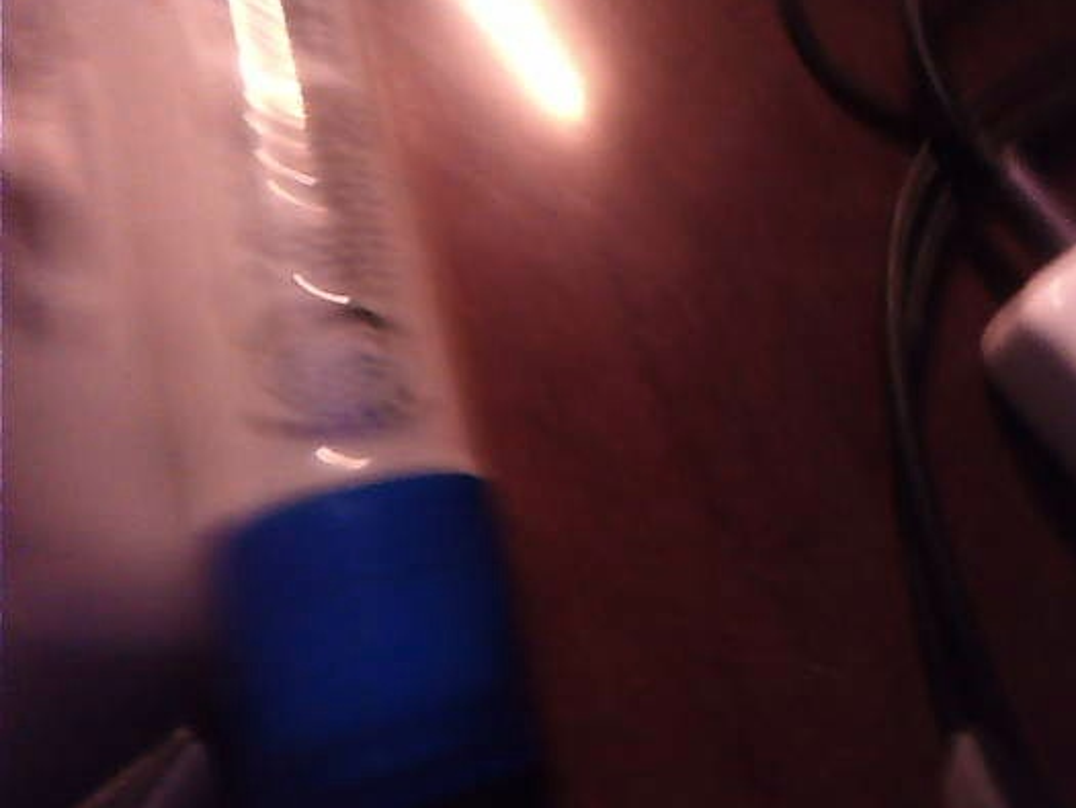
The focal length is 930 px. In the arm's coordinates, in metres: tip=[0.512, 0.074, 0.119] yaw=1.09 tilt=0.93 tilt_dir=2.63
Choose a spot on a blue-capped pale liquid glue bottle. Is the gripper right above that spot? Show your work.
Blue-capped pale liquid glue bottle: pixel (310, 509)
Going straight down, the gripper lands at: (599, 748)
Offset right in the image: about -0.038 m
Offset up in the image: about 0.028 m
Image right, in the arm's axes = (cos(yaw), sin(yaw)) = (cos(1.09), sin(1.09)) = (0.462, 0.887)
Image up, in the arm's axes = (-sin(yaw), cos(yaw)) = (-0.887, 0.462)
Move = offset right * image right + offset up * image up = -0.038 * (0.462, 0.887) + 0.028 * (-0.887, 0.462) = (-0.042, -0.021) m
Target = tip + move = (0.512, 0.074) + (-0.042, -0.021) = (0.470, 0.053) m
Distance to move = sqrt((-0.042)^2 + (-0.021)^2) = 0.047 m
Lined up (within 0.02 m)? 0.047 >= 0.02, so no
